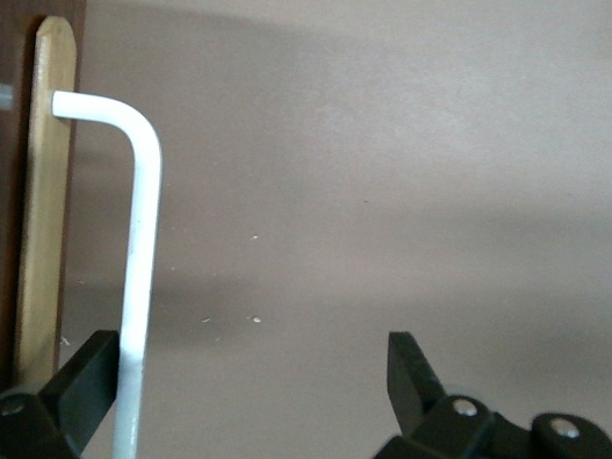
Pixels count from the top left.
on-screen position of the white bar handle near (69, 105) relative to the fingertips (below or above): Above.
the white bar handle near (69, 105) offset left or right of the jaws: 5 cm to the left.
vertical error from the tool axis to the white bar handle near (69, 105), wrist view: 9 cm up.
